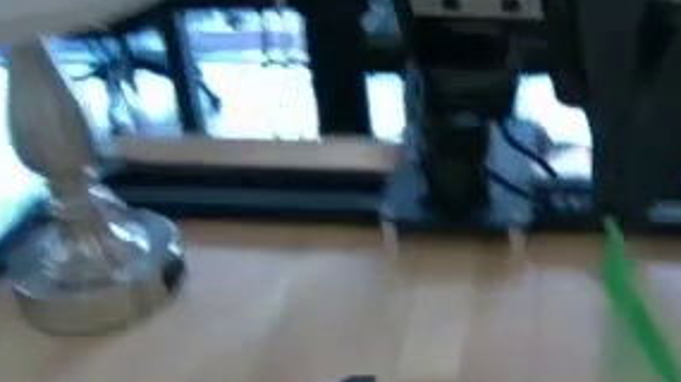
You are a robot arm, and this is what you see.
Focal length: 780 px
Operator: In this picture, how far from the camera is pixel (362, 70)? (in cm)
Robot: about 98.8 cm
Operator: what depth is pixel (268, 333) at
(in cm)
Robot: about 56.6 cm
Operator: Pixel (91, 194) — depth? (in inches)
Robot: about 23.7 in
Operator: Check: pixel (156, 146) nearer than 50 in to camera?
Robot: yes
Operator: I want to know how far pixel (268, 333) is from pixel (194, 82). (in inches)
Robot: about 77.6 in
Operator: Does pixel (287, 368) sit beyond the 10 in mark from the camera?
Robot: yes
